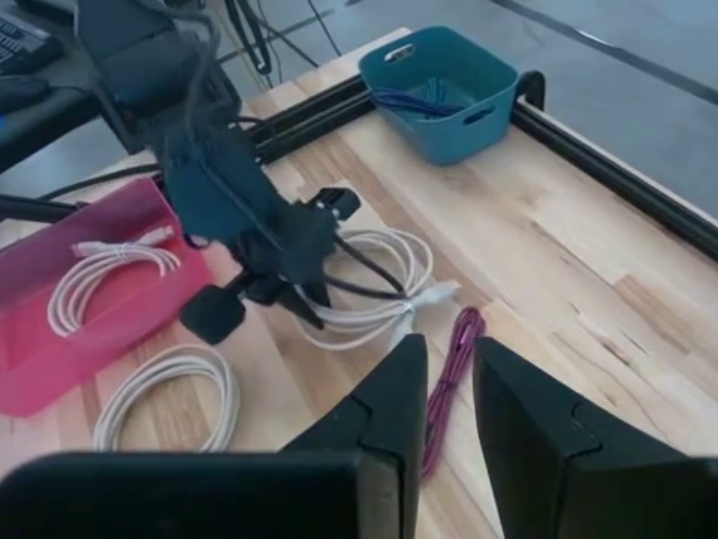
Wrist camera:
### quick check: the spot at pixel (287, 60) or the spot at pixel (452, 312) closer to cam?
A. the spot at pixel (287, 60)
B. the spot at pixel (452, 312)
B

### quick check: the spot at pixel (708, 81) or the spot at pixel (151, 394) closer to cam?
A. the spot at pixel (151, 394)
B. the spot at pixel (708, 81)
A

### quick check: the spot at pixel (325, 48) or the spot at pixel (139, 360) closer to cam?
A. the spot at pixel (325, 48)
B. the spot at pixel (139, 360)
B

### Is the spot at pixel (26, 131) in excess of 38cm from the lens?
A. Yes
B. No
A

